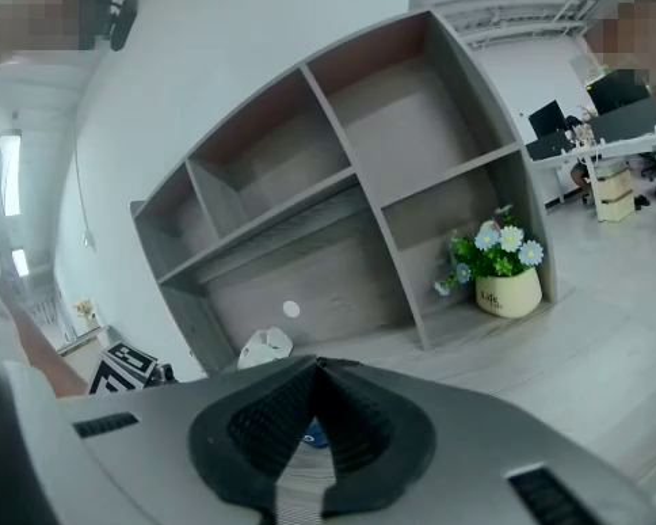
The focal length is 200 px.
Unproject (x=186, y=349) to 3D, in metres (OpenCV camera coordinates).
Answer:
(-0.636, 0.402, 0.766)

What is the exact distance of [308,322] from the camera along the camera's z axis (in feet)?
1.786

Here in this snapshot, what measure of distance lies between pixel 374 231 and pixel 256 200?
302mm

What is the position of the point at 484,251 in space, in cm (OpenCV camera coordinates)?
(26.8, -1.6, 30.3)

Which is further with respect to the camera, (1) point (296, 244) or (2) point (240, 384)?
(1) point (296, 244)

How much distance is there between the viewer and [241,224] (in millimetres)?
476

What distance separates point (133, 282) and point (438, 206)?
129.5cm

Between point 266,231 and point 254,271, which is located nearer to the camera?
point 266,231

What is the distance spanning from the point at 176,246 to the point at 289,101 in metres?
0.568

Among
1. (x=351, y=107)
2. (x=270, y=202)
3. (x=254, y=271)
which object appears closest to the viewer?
(x=351, y=107)

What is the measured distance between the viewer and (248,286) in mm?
563

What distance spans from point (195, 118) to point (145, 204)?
0.309m

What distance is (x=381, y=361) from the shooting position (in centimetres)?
37.1

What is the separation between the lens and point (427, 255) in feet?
1.397

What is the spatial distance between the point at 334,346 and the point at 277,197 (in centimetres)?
39.8

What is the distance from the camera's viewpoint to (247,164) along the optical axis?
46.5 cm

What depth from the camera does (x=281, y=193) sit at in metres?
0.465

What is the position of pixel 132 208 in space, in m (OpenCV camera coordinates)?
(-0.605, -0.164, 0.461)

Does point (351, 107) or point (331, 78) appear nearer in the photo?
point (331, 78)

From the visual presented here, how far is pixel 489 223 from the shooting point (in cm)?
29.2

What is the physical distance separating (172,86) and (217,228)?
64.6 cm

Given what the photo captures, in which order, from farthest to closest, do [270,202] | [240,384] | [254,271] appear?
[254,271] → [270,202] → [240,384]

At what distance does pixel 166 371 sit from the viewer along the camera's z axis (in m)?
0.204
